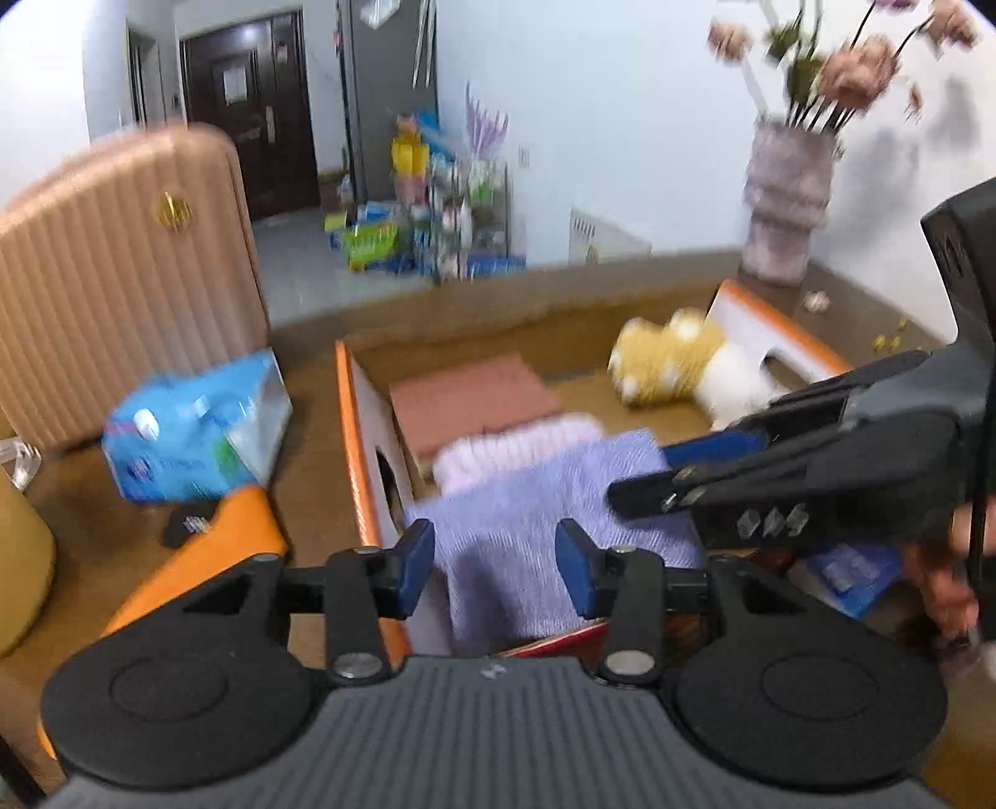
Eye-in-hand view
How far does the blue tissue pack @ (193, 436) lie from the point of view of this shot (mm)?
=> It's about 262 millimetres away.
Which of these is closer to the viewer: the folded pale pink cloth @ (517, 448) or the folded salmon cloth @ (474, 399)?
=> The folded pale pink cloth is closer.
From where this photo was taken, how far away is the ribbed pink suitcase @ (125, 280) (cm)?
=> Approximately 26.7 centimetres.
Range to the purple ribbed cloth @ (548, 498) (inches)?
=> I'd estimate 8.8 inches.
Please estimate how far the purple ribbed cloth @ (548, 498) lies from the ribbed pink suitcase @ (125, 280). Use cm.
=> Approximately 35.2 centimetres.
